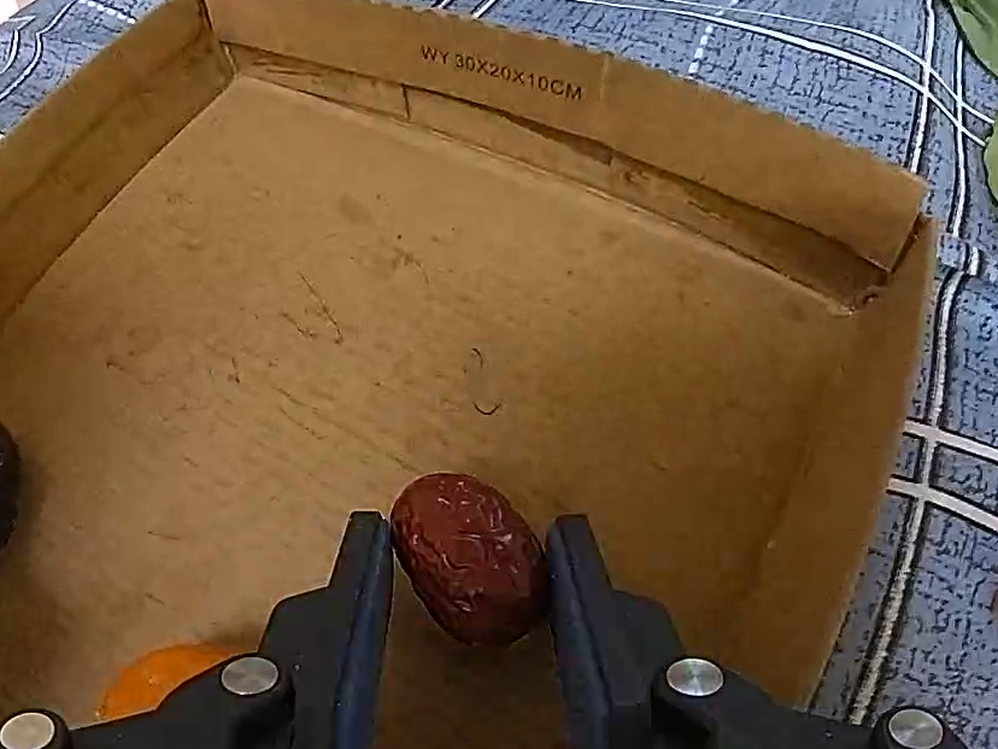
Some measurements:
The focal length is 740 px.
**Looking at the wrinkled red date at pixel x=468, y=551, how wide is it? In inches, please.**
0.8 inches

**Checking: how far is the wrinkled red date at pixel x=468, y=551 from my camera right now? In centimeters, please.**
11.1 centimeters

